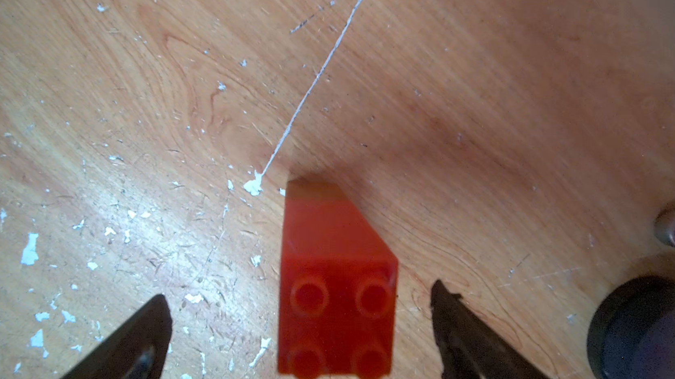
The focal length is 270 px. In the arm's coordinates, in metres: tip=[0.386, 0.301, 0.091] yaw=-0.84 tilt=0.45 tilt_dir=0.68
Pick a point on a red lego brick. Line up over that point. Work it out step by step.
Red lego brick: at (338, 295)
Spot straight below the gripper: (303, 308)
Offset right in the picture ≈ 0.009 m
Offset up in the picture ≈ 0.015 m
Picture right, in the arm's axes = (cos(yaw), sin(yaw)) = (cos(-0.84), sin(-0.84)) = (0.667, -0.745)
Picture up, in the arm's axes = (-sin(yaw), cos(yaw)) = (0.745, 0.667)
Move = offset right * picture right + offset up * picture up = 0.009 * (0.667, -0.745) + 0.015 * (0.745, 0.667) = (0.017, 0.003) m
Goal = tip + move = (0.386, 0.301) + (0.017, 0.003) = (0.403, 0.304) m
Length of the move = sqrt(0.017^2 + 0.003^2) = 0.017 m
Lined up before the move (within 0.02 m)? 0.017 < 0.02, so yes
